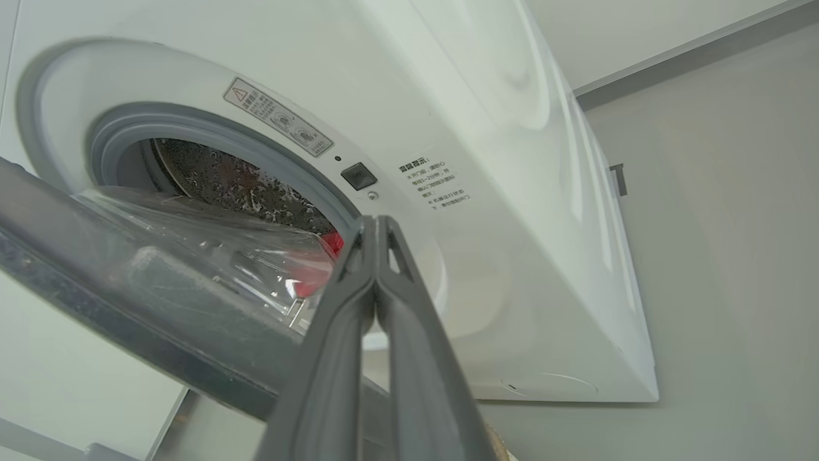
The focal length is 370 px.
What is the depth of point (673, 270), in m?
0.477
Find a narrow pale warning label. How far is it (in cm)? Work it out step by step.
Location: (241, 95)
Edge pixels: (230, 87), (327, 148)
Apparent size = √((327 − 230)² + (148 − 87)²) = 115 px
Physical size ≈ 7.1 cm
Distance = focal length × physical size / apparent size = 370 × 7.1 / 115 = 22.8 cm
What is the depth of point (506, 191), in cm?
22.3
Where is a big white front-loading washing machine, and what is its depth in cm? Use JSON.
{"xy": [324, 50], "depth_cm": 18.6}
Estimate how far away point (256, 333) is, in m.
0.164
